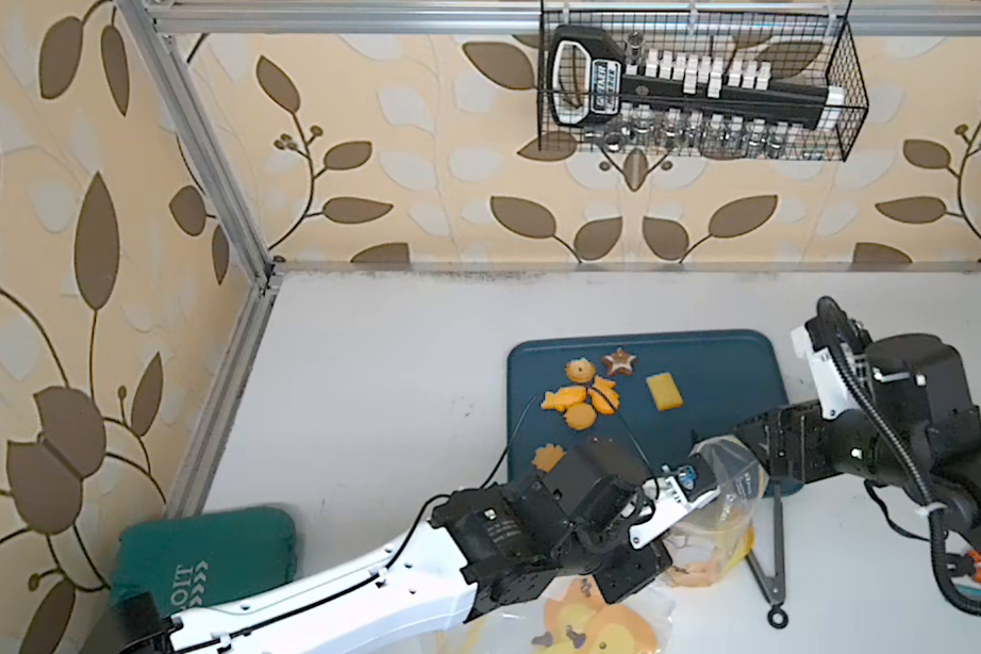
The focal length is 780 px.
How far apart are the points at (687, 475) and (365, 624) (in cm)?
28.7
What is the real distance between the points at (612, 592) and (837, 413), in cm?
25.4
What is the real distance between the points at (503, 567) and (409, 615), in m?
0.073
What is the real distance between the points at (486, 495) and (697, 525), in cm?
24.9
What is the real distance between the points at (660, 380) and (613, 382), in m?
0.066
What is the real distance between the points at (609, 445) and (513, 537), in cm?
10.2
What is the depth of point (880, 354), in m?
0.608
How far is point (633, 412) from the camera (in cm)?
106.2
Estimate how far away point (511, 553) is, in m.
0.543
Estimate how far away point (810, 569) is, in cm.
91.4
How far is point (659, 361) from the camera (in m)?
1.108
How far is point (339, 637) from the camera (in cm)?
46.5
